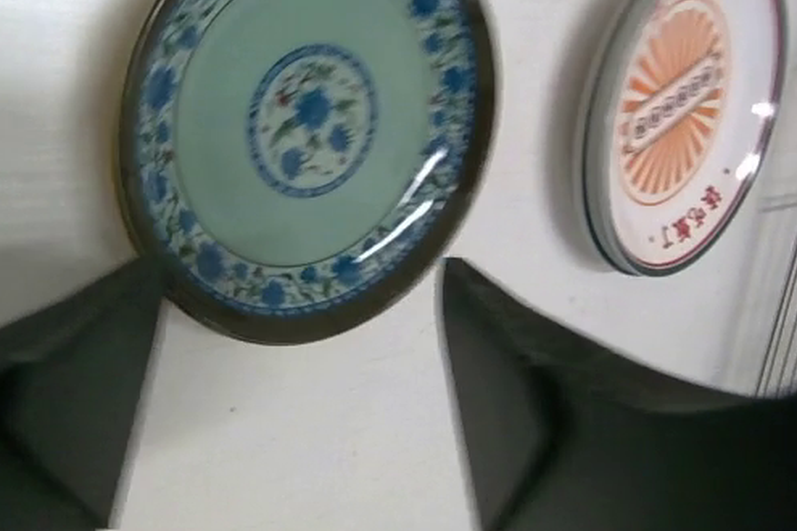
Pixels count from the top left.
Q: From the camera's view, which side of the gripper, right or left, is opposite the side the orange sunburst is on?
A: left
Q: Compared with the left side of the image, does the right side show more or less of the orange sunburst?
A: more
